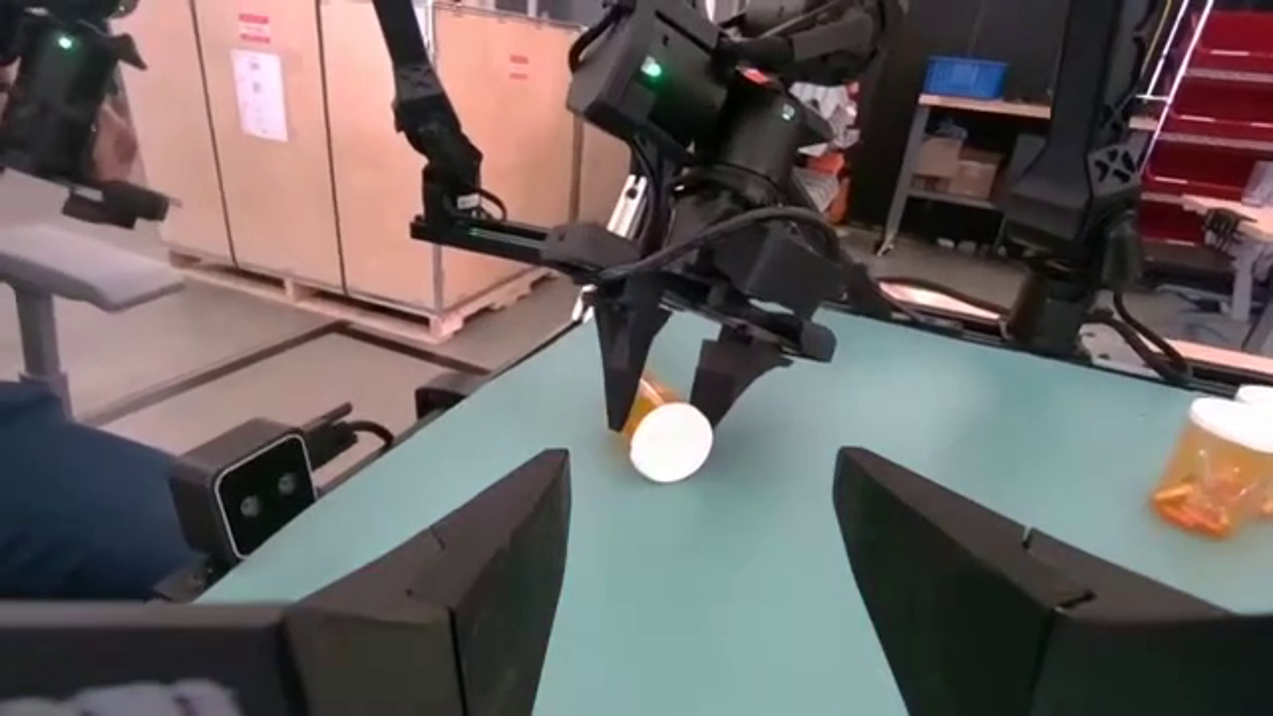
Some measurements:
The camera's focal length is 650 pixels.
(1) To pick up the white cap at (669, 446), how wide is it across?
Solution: Roughly 4.4 cm
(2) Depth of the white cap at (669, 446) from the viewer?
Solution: Roughly 34.3 cm
